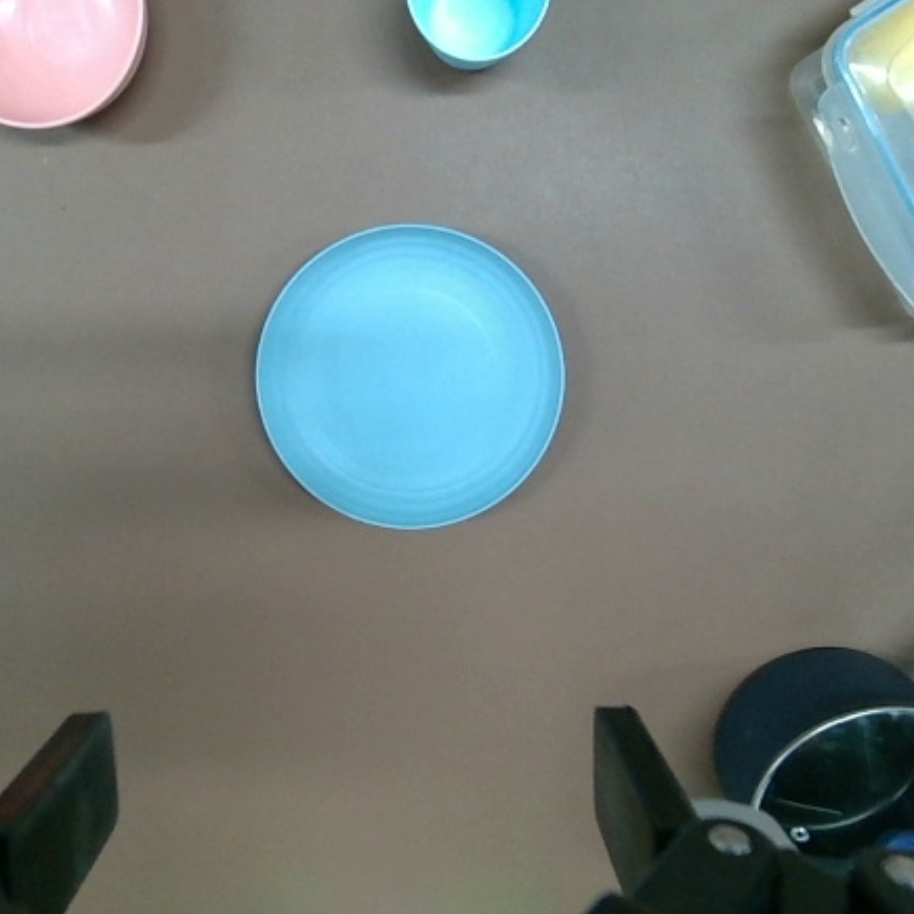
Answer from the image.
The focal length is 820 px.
**What's the remaining forward stroke to the light blue plate at (x=410, y=377)? No need to be exact.**
386 millimeters

**The light blue plate at (x=410, y=377), left or right of the fingertips, and how much? No need to be exact.**
right: 14 millimeters

**Which way, up or down in the wrist camera picture, should the jaws move so they point straight at the light blue plate at (x=410, y=377)?**
up

